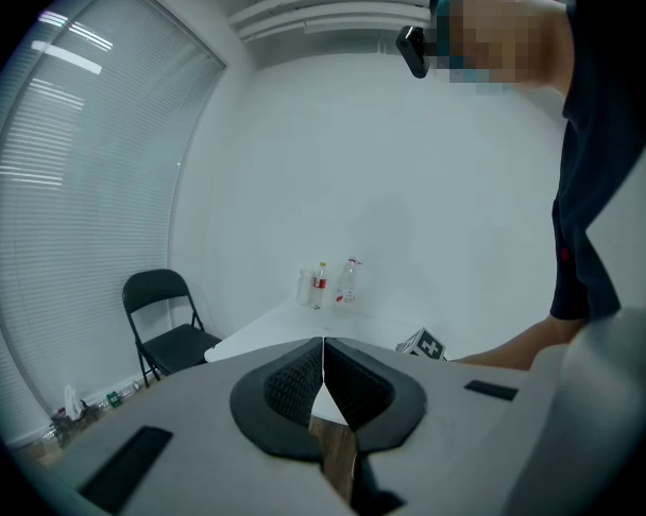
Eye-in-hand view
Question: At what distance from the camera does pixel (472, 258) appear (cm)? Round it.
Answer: 66 centimeters.

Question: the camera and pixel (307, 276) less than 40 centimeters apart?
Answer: Nope

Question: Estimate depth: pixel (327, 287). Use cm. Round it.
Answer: The camera is 84 centimeters from pixel (327, 287).

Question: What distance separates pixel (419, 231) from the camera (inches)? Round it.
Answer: Close to 29 inches.

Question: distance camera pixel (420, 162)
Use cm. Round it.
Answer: Estimated at 70 centimeters.

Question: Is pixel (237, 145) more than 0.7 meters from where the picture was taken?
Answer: Yep

